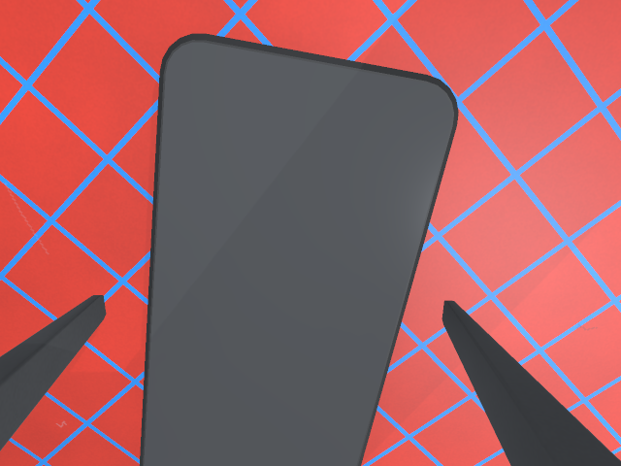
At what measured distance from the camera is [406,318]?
141 millimetres

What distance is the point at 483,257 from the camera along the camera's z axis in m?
0.13

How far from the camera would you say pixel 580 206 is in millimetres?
127

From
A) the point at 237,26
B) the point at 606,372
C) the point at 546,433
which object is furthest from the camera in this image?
the point at 606,372

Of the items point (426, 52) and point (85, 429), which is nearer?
point (426, 52)

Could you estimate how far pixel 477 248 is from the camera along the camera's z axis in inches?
5.20

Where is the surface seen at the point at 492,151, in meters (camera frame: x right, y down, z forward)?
(0.049, -0.022, 0.122)

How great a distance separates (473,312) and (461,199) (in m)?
0.04

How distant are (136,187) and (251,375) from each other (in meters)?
0.07

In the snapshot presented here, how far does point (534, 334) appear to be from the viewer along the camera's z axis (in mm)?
142

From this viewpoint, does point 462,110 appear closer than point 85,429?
Yes

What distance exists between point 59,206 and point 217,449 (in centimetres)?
9.2

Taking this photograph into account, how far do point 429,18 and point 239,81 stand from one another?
0.05 metres

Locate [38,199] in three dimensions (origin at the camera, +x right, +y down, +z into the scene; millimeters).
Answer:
(-78, -10, 129)

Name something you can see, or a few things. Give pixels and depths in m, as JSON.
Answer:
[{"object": "phone", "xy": [281, 249], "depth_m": 0.124}]

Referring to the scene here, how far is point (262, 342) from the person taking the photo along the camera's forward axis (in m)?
0.14

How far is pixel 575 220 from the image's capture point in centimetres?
12.9

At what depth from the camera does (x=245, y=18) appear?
112 mm
